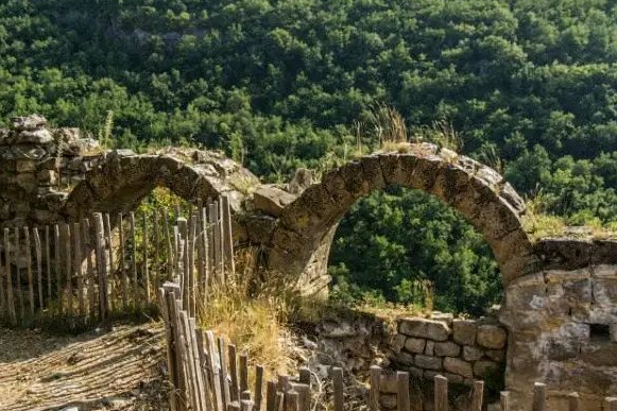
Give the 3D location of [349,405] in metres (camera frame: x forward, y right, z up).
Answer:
(6.79, 0.42, -2.05)

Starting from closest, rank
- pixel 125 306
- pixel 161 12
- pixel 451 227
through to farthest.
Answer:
pixel 125 306 < pixel 451 227 < pixel 161 12

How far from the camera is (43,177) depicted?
9534 mm

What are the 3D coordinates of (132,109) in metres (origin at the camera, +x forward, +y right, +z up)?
(18.26, -5.01, 2.71)

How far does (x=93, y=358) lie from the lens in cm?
630

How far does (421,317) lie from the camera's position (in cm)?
748

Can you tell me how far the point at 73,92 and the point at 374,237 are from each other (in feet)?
35.2

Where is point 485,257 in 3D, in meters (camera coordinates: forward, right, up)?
(13.19, 3.48, -1.02)

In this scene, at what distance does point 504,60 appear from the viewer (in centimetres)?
1856

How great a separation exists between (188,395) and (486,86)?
51.9 feet

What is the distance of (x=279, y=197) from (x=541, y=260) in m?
3.13

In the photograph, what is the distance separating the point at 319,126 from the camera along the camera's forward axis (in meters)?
17.8

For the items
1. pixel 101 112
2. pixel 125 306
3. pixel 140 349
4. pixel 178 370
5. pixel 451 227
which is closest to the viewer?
pixel 178 370

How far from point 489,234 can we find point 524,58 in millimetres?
13060

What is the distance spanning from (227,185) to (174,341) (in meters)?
4.35

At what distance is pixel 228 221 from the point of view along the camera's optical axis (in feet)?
23.5

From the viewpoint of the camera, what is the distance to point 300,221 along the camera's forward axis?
25.9 ft

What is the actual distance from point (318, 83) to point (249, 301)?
13692 mm

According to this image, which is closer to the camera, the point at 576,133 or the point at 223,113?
the point at 576,133

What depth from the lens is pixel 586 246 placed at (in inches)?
263

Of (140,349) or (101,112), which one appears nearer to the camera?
(140,349)

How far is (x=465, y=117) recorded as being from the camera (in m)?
16.9

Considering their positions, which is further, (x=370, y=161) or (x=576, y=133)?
(x=576, y=133)
